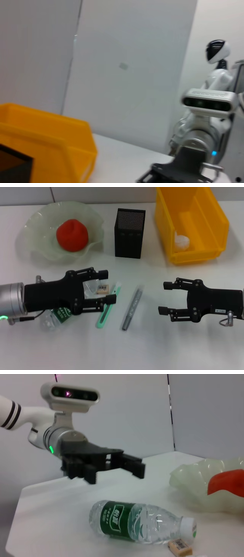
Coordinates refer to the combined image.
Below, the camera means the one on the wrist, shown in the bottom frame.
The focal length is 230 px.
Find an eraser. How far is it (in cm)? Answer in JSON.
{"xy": [180, 546], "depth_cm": 33.6}
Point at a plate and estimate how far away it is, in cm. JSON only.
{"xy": [198, 480], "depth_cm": 54.9}
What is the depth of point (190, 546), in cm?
35.4
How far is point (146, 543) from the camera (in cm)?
37.6
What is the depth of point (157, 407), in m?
0.896
